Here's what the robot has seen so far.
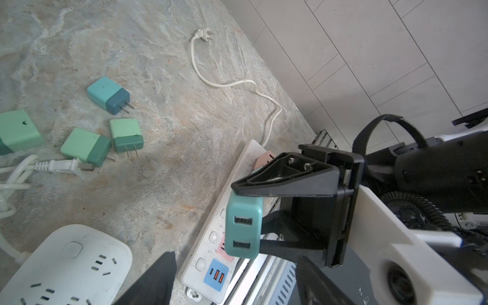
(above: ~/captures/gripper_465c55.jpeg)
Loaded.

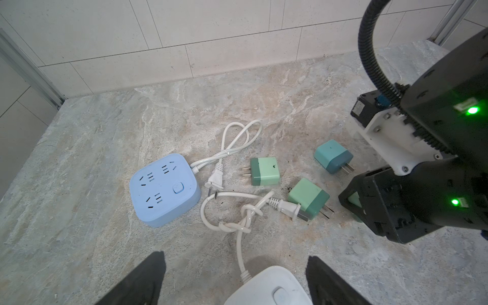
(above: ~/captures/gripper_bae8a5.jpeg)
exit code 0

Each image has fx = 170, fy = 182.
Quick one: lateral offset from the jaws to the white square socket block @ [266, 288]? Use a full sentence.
The lateral move that lines the hand up with the white square socket block @ [266, 288] is 1.4 inches to the right.
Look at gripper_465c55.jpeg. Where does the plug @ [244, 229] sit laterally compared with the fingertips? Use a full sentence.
Seen from the wrist camera, the plug @ [244, 229] is offset from the fingertips by 0.3 inches to the right.
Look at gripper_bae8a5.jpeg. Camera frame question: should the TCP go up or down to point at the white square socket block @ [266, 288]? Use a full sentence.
Seen from the hand camera, aiming at the white square socket block @ [266, 288] calls for a shift down.
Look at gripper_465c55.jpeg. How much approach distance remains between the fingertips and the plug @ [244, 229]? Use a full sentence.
For the fingertips to be even with the plug @ [244, 229], the arm must advance 1.1 inches.
